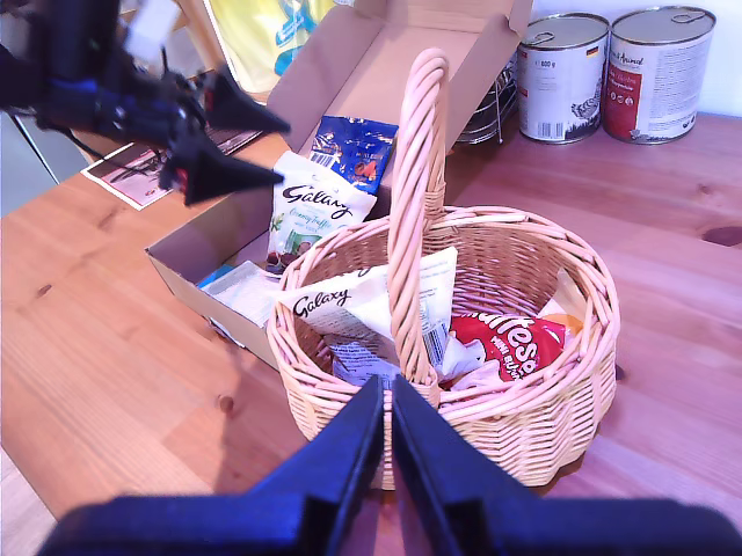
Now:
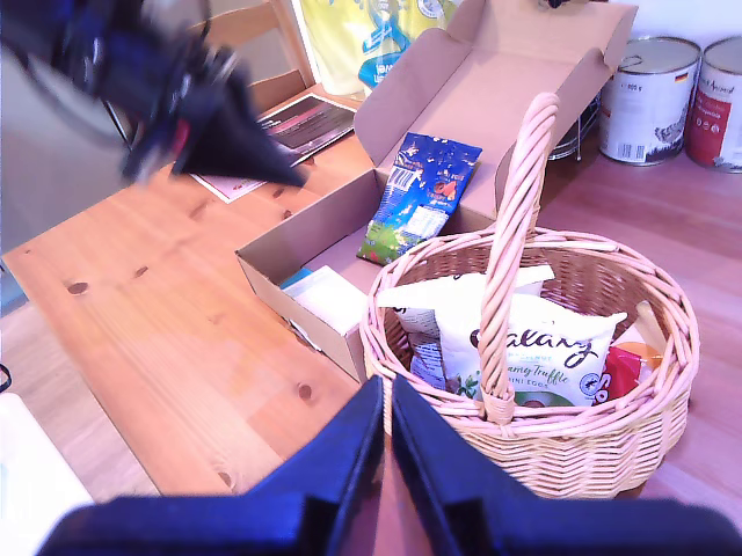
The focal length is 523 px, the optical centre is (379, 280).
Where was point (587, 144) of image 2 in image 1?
[507, 126]
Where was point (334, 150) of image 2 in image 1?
[254, 146]
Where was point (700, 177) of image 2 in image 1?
[619, 151]
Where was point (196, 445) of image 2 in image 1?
[105, 474]
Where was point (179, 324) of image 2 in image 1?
[85, 344]
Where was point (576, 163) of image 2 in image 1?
[499, 146]
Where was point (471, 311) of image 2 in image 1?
[387, 295]
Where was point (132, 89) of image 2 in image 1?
moved
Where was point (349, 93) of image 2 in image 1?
[267, 89]
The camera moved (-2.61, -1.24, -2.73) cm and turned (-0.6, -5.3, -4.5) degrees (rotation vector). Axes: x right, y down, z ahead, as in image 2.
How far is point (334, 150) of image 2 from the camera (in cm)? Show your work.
In image 1: (254, 146)
Lens distortion: small
Without the rotation = (254, 146) rotated by (0.6, 5.3, 4.5) degrees = (315, 135)
Parallax in x = 315 − 334 = -19 px
Pixels from centre = 315 − 379 = -64 px
Depth = (focal length × move right − pixels from centre × move ahead) / parallax = (523 × (-2.61) − (-64) × (-2.73)) / (-19) = (-1365.03 − 174.72) / (-19) = -1539.75 / (-19) = 81.0 cm
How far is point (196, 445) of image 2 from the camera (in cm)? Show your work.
In image 1: (105, 474)
Lens distortion: small
Without the rotation = (105, 474) rotated by (0.6, 5.3, 4.5) degrees = (152, 440)
Parallax in x = 152 − 196 = -44 px
Pixels from centre = 152 − 379 = -227 px
Depth = (focal length × move right − pixels from centre × move ahead) / parallax = (523 × (-2.61) − (-227) × (-2.73)) / (-44) = (-1365.03 − 619.71) / (-44) = -1984.74 / (-44) = 45.1 cm
